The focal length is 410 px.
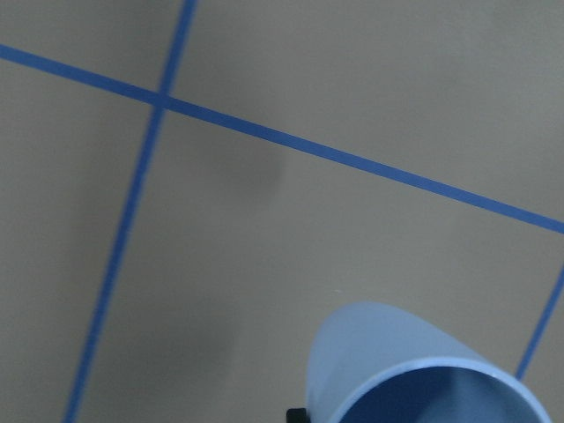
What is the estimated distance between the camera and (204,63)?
32.1cm

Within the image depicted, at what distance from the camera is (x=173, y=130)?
1.075 ft

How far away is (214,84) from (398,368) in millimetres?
253

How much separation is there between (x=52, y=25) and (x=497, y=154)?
14.80 inches

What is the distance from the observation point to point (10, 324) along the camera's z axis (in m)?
0.341

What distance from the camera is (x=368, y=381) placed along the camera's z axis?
0.490 ft

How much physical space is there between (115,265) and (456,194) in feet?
0.987

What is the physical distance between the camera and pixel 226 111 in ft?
1.081

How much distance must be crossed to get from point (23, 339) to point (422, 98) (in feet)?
1.291

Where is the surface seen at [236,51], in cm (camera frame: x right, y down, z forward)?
(-3.6, -12.8, 32.2)

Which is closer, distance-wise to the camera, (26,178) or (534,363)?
(26,178)

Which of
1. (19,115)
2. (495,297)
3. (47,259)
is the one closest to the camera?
(19,115)

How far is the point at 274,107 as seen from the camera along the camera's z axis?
0.333 meters

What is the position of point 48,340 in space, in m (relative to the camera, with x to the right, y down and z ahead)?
(-0.198, 0.108, 0.347)

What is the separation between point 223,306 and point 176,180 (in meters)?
0.116

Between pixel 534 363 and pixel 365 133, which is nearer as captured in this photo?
pixel 365 133

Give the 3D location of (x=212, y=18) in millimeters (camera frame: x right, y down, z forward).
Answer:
(-54, -151, 316)

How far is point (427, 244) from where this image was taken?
0.369 meters

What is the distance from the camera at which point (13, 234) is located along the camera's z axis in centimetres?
32.9

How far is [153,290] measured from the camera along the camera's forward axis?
1.145 ft

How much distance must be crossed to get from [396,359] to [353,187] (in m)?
0.204

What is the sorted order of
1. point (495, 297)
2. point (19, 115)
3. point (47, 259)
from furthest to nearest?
point (495, 297)
point (47, 259)
point (19, 115)

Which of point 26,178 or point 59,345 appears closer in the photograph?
point 26,178
